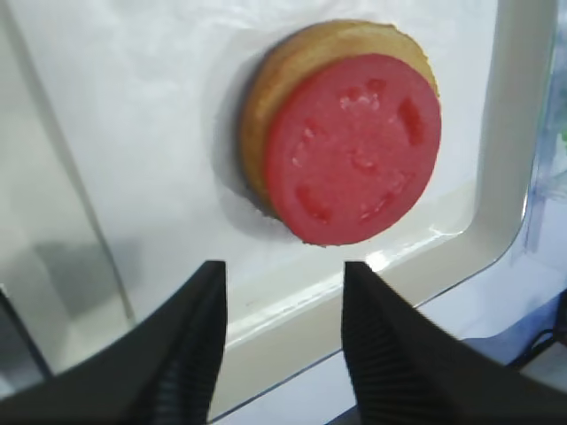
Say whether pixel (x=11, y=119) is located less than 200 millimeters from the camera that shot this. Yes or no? Yes.
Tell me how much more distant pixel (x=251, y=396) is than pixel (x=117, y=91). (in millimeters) 62 millimeters.
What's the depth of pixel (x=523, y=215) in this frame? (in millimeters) 262 millimeters.
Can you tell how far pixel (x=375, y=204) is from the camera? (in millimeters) 191 millimeters.
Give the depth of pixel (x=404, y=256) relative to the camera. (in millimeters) 257 millimeters.
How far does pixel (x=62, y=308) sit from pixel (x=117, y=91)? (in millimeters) 82 millimeters.
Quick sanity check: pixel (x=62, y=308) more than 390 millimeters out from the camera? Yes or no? No.
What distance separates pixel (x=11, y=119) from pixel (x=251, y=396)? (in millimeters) 156 millimeters.
